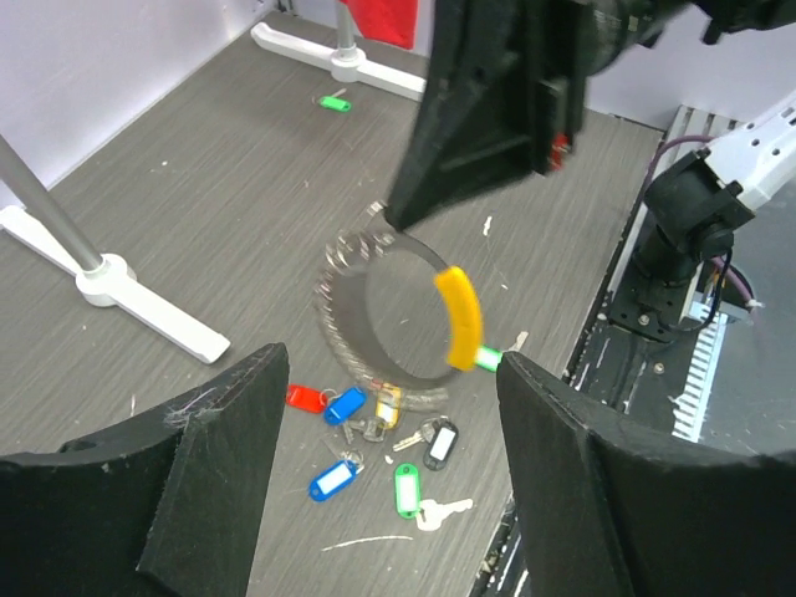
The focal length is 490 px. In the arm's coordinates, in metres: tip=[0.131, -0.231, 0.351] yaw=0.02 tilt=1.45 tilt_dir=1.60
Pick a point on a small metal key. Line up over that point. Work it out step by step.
Small metal key: pixel (424, 434)
Spot straight below the gripper: (409, 522)
Gap right in the image: about 0.015 m
Gap up in the image: about 0.078 m
Image right, in the arm's axes = (cos(yaw), sin(yaw)) = (cos(0.02), sin(0.02)) = (1.000, 0.020)
Image up, in the arm's axes = (-sin(yaw), cos(yaw)) = (-0.020, 1.000)
Move = gap right * image right + gap up * image up = 0.015 * (1.000, 0.020) + 0.078 * (-0.020, 1.000) = (0.013, 0.078) m
New position = tip + move = (0.131, -0.231) + (0.013, 0.078) = (0.144, -0.153) m
Length of the move = sqrt(0.013^2 + 0.078^2) = 0.079 m
Already lined up (within 0.02 m)? 0.079 >= 0.02, so no
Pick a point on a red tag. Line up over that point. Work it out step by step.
Red tag: pixel (305, 398)
Spot straight below the gripper: (409, 522)
Gap right in the image: about -0.105 m
Gap up in the image: about 0.114 m
Image right, in the arm's axes = (cos(yaw), sin(yaw)) = (cos(0.02), sin(0.02)) = (1.000, 0.020)
Image up, in the arm's axes = (-sin(yaw), cos(yaw)) = (-0.020, 1.000)
Move = gap right * image right + gap up * image up = -0.105 * (1.000, 0.020) + 0.114 * (-0.020, 1.000) = (-0.107, 0.112) m
New position = tip + move = (0.131, -0.231) + (-0.107, 0.112) = (0.024, -0.119) m
Length of the move = sqrt((-0.107)^2 + 0.112^2) = 0.155 m
Already lined up (within 0.02 m)? 0.155 >= 0.02, so no
